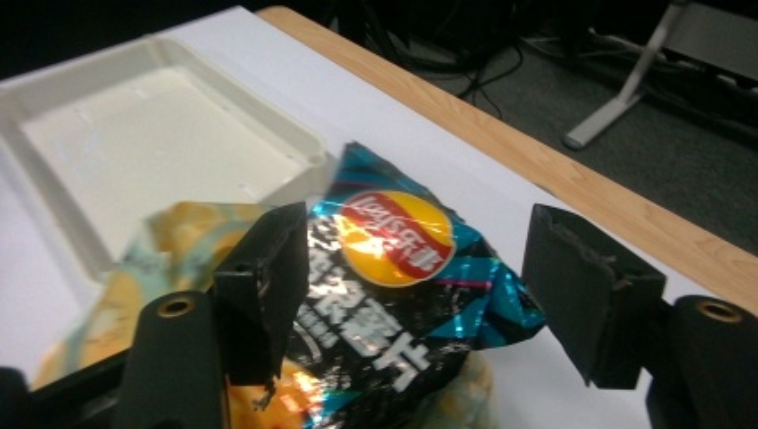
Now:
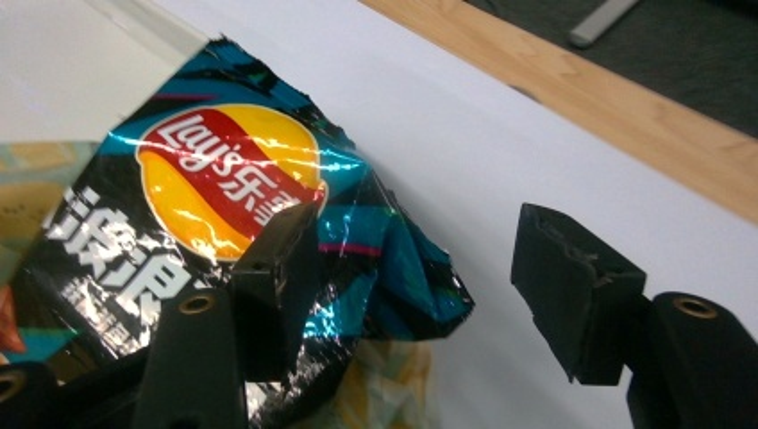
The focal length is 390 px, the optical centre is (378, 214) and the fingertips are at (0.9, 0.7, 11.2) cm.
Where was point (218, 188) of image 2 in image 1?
[389, 241]
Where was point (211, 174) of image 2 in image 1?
[384, 232]
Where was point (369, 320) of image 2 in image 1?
[476, 331]
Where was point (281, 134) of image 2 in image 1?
[425, 212]
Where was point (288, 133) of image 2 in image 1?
[428, 211]
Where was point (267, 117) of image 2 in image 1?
[413, 200]
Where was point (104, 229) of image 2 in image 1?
[326, 275]
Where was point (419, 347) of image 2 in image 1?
[486, 369]
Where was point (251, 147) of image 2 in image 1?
[408, 218]
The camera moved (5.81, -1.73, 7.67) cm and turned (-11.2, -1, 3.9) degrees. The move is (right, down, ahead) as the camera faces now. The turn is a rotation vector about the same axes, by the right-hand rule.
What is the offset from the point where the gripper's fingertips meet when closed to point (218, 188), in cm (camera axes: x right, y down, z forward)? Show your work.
In image 1: (389, 241)
Lens distortion: small
With the camera's turn undone = (389, 241) rotated by (11.2, 1, -3.9) degrees = (395, 163)
Shift in x = 395 - 218 = 177 px
Pixels from centre = 395 - 378 = 17 px
Depth = (focal length * move right - pixels from centre * move ahead) / shift = (390 * 5.81 - 17 * 7.67) / 177 = (2265.9 - 130.39) / 177 = 2135.51 / 177 = 12.1 cm
Right of the camera = (x - centre x) * depth / focal length = (218 - 378) * 12.1 / 390 = -5.0 cm
Down from the camera = (y - centre y) * depth / focal length = (188 - 214) * 12.1 / 390 = -0.8 cm
From the fingertips = (right, down, depth) - fingertips = (-5.0, -0.8, 12.1) - (0.9, 0.7, 11.2) = (-5.9, -1.5, 0.9) cm
Would closing now pinch that exact spot? no
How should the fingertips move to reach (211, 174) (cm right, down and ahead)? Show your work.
In image 1: (384, 232)
Lens distortion: small
With the camera's turn undone = (384, 232) rotated by (11.2, 1, -3.9) degrees = (390, 155)
Shift in x = 390 - 211 = 179 px
Pixels from centre = 390 - 378 = 12 px
Depth = (focal length * move right - pixels from centre * move ahead) / shift = (390 * 5.81 - 12 * 7.67) / 179 = (2265.9 - 92.04) / 179 = 2173.86 / 179 = 12.1 cm
Right of the camera = (x - centre x) * depth / focal length = (211 - 378) * 12.1 / 390 = -5.2 cm
Down from the camera = (y - centre y) * depth / focal length = (174 - 214) * 12.1 / 390 = -1.2 cm
From the fingertips = (right, down, depth) - fingertips = (-5.2, -1.2, 12.1) - (0.9, 0.7, 11.2) = (-6.1, -1.9, 0.9) cm
Would closing now pinch that exact spot? no
